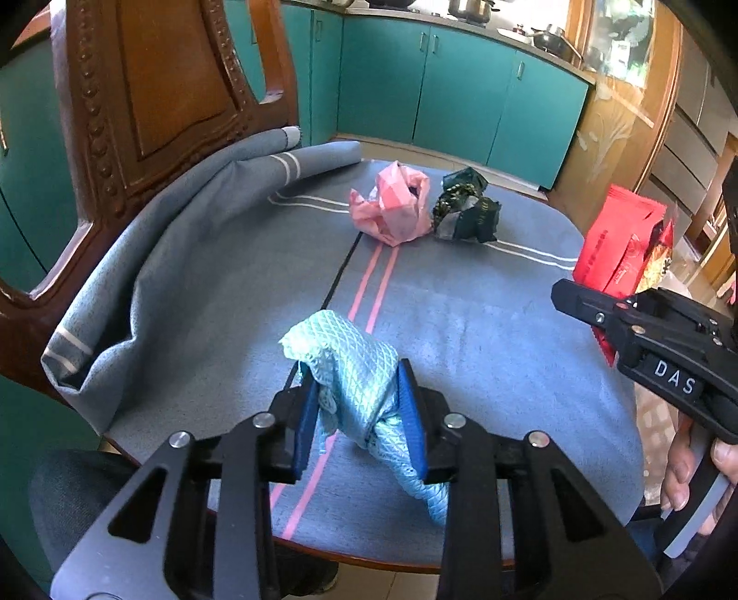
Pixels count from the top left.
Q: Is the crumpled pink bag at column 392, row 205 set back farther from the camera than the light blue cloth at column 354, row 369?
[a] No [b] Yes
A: b
